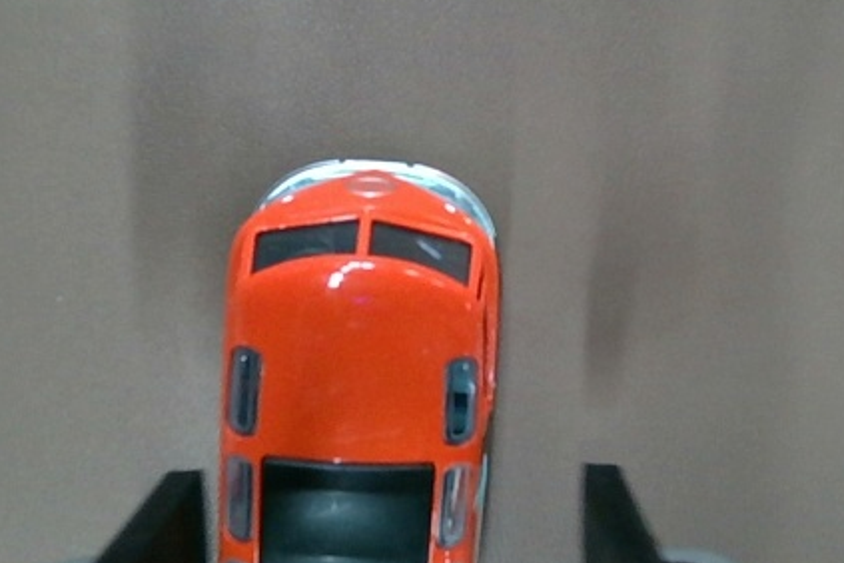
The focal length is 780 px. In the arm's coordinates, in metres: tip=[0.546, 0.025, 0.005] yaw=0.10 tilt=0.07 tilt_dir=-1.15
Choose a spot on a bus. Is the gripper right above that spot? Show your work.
Bus: pixel (388, 512)
Where the gripper would land: (396, 494)
Offset right in the picture ≈ 0.001 m
Offset up in the picture ≈ 0.020 m (measured parallel to the ground, though from here the point appears below the landing spot)
Picture right, in the arm's axes = (cos(yaw), sin(yaw)) = (cos(0.10), sin(0.10)) = (0.995, 0.100)
Picture up, in the arm's axes = (-sin(yaw), cos(yaw)) = (-0.100, 0.995)
Move = offset right × picture right + offset up × picture up = 0.001 × (0.995, 0.100) + 0.020 × (-0.100, 0.995) = (-0.001, 0.020) m
Goal = tip + move = (0.546, 0.025) + (-0.001, 0.020) = (0.545, 0.045) m
Length of the move = √((-0.001)² + 0.020²) = 0.02002 m
Lined up (within 0.02 m)? 0.02002 ≥ 0.02, so no
